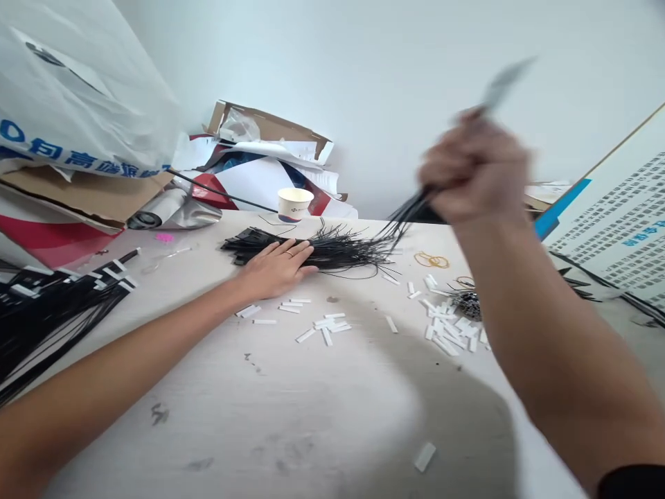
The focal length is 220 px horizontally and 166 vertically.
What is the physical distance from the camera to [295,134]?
87.8 cm

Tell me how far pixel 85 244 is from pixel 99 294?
0.355ft

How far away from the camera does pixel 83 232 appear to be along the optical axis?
24.3cm

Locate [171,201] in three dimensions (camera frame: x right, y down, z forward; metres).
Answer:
(-0.310, -0.126, 0.376)

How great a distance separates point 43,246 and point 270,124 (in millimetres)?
899

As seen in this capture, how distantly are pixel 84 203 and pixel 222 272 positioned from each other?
0.208m

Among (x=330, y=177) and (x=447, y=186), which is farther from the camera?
(x=330, y=177)

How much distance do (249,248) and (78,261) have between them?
10.05 inches

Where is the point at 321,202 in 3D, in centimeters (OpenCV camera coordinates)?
(-4.9, -25.1, 91.4)

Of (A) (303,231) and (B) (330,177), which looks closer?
(A) (303,231)

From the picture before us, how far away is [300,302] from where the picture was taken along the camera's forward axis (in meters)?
0.315

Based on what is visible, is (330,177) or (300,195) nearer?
(300,195)

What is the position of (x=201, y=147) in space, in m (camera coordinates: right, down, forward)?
(-0.440, -0.465, 0.684)

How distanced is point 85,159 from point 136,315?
0.769 ft

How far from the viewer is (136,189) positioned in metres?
0.287

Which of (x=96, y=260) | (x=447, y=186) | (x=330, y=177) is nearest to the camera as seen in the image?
(x=447, y=186)

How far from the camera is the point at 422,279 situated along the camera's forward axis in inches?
17.45

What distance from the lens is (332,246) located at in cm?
43.8

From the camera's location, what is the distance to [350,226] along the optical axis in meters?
0.521

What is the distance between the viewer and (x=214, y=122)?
0.691 meters

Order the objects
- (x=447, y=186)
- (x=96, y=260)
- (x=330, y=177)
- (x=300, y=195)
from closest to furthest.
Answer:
1. (x=447, y=186)
2. (x=96, y=260)
3. (x=300, y=195)
4. (x=330, y=177)

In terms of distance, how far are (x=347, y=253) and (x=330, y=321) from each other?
177 millimetres

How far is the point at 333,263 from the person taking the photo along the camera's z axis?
0.400 m
